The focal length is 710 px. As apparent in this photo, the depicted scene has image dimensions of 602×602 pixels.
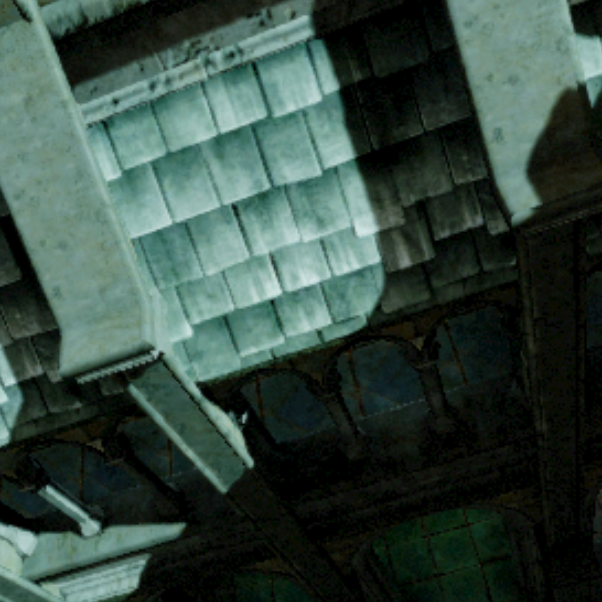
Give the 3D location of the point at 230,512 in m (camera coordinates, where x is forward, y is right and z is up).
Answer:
(7.53, -0.77, -2.36)

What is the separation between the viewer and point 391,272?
5537mm

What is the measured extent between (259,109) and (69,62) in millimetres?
1387

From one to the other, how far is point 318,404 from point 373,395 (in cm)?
76

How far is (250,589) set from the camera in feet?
43.7

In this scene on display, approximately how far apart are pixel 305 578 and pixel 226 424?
3.40 meters

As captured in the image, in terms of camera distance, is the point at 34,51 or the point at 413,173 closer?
the point at 34,51

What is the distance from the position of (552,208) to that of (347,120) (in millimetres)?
1710

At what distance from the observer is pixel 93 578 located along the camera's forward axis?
835cm

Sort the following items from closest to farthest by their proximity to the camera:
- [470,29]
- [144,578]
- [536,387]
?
[470,29] → [536,387] → [144,578]

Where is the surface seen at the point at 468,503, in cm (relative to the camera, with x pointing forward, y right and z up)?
(789, 196, -239)

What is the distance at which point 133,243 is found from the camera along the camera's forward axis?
5.72 metres

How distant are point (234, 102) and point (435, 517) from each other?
997 centimetres

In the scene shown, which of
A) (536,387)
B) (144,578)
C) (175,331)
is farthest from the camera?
(144,578)

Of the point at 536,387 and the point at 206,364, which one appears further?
the point at 536,387

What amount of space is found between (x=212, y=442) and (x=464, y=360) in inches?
159

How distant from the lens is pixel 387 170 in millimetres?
5459

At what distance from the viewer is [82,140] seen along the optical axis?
199 inches

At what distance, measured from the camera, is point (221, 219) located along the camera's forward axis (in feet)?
18.5

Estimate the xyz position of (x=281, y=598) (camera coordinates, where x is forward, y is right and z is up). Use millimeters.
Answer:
(13016, -380, -5832)

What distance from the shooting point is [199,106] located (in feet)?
18.2

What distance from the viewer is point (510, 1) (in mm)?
4681

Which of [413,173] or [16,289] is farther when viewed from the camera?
[16,289]
